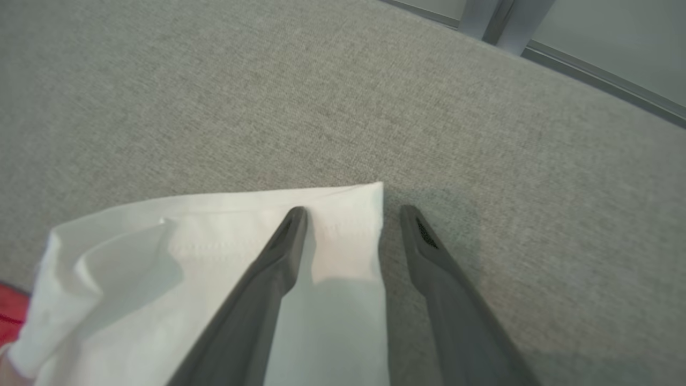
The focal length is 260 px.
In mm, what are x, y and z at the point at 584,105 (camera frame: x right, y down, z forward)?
(98, -35, 104)

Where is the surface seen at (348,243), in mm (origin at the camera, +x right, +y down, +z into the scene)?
(2, 19, 94)

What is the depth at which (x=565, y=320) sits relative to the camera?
3.28 inches

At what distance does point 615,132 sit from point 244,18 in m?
0.171

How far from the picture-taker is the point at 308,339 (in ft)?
0.284

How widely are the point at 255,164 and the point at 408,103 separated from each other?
67 millimetres

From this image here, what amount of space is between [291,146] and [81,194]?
92mm

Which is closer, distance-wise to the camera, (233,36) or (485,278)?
(485,278)

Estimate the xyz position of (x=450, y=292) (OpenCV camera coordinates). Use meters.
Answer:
(0.029, 0.027, 0.070)

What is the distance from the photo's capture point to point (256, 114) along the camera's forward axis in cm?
11.2

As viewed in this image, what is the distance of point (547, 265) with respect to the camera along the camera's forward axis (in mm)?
87

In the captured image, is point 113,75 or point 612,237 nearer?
point 612,237

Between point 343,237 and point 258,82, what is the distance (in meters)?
0.078

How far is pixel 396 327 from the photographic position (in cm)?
8.7

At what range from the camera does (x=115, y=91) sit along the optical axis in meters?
0.122

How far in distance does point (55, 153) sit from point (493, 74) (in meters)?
0.198

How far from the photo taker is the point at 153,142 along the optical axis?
11.2cm

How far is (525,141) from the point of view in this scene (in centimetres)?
9.9

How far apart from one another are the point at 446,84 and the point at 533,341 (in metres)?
0.099

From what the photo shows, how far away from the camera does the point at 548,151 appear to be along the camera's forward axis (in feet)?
0.319

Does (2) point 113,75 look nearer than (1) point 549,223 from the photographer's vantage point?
No
